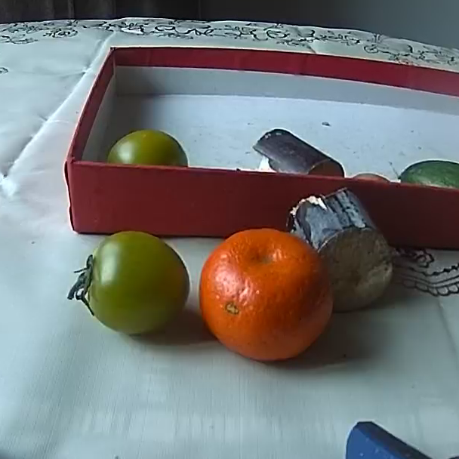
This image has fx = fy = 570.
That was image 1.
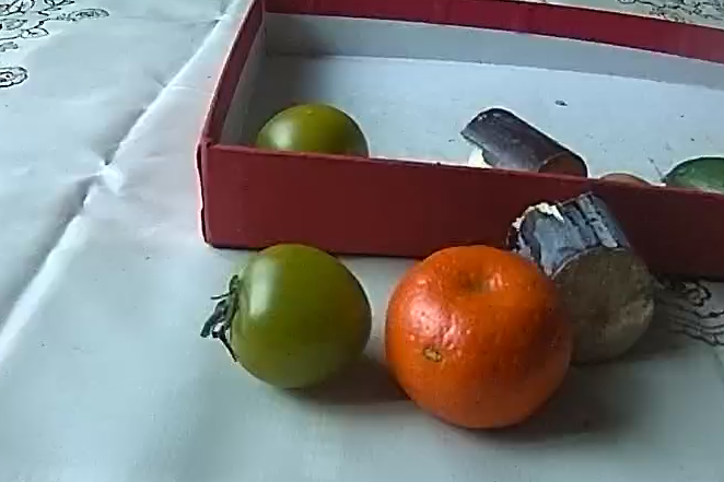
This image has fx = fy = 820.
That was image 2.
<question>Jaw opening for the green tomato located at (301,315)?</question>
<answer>about 3.4cm</answer>
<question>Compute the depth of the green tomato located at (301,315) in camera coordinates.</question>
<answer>about 18.7cm</answer>
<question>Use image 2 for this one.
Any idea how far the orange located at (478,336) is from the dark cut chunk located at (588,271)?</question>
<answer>about 4.6cm</answer>
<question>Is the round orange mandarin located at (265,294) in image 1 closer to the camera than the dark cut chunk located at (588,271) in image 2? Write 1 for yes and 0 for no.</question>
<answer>1</answer>
